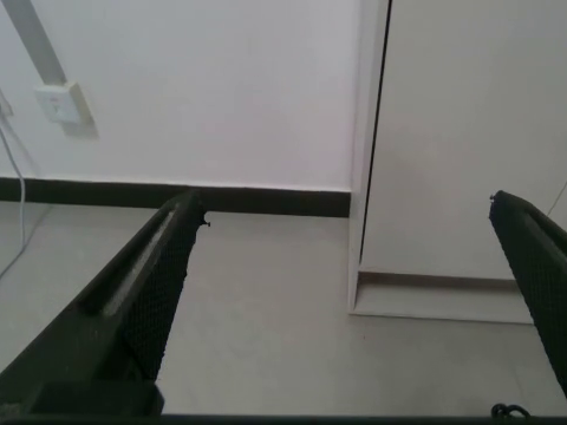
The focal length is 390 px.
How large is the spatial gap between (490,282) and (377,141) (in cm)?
44.1

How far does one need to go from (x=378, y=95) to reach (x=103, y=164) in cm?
71.9

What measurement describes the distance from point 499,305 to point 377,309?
0.231m

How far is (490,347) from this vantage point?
2.168ft

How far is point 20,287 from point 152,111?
1.513 ft

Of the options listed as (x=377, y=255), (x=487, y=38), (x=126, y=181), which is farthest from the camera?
(x=126, y=181)

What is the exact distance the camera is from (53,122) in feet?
2.835

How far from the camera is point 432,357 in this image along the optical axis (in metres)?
0.660

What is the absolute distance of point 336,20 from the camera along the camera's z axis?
652 millimetres

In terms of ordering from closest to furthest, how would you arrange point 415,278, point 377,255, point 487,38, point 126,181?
point 487,38 < point 377,255 < point 415,278 < point 126,181

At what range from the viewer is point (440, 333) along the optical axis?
68.8cm

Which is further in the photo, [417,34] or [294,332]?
[294,332]

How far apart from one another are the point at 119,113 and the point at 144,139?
0.070 metres

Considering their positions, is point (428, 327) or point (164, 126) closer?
point (428, 327)

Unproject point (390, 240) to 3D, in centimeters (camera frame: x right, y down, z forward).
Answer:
(16.2, 4.3, 57.5)

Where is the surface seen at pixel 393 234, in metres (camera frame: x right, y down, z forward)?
(0.165, 0.033, 0.567)

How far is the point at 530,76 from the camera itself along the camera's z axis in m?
0.393

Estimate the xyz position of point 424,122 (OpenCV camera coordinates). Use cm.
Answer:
(16.5, -10.6, 44.1)

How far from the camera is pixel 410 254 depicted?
59.4 centimetres

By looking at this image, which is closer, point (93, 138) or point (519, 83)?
point (519, 83)

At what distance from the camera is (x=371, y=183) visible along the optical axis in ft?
1.659

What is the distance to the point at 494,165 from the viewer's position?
470 mm

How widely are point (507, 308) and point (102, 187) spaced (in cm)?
92.6
